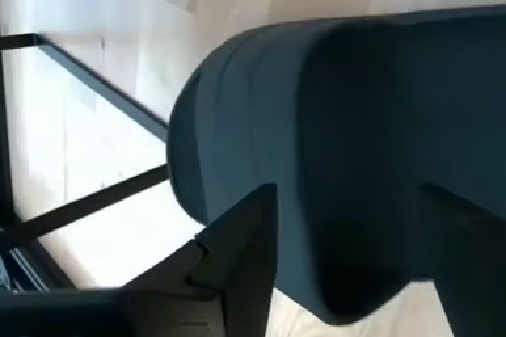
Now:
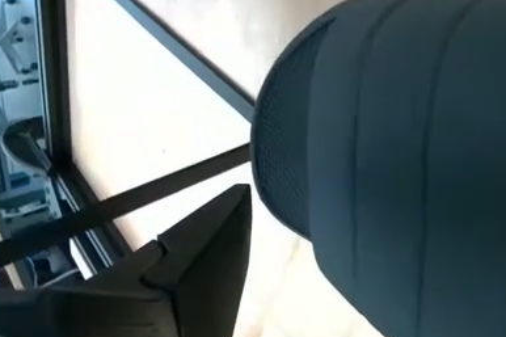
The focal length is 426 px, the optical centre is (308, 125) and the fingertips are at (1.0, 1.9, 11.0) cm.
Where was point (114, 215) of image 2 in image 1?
[39, 234]
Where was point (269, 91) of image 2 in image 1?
[175, 118]
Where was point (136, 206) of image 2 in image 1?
[63, 224]
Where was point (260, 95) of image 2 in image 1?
[170, 121]
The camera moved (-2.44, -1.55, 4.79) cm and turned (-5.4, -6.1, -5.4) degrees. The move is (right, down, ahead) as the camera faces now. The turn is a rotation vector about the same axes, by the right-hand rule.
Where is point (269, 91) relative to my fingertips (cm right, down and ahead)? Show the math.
In image 1: (175, 118)
Lens distortion: small
With the camera's turn undone = (175, 118) rotated by (5.4, 6.1, 5.4) degrees = (226, 68)
Disparity in x = 226 - 269 = -43 px
Pixels from centre = 226 - 308 = -82 px
Depth = (focal length * move right - pixels from centre * move ahead) / disparity = (426 * (-2.44) - (-82) * 4.79) / (-43) = (-1039.44 - (-392.78)) / (-43) = -646.66 / (-43) = 15.0 cm
Right of the camera = (x - centre x) * depth / focal length = (269 - 308) * 15.0 / 426 = -1.4 cm
Down from the camera = (y - centre y) * depth / focal length = (91 - 125) * 15.0 / 426 = -1.2 cm
From the fingertips = (right, down, depth) - fingertips = (-1.4, -1.2, 15.0) - (1.0, 1.9, 11.0) = (-2.4, -3.1, 4.0) cm
Between the fingers? no
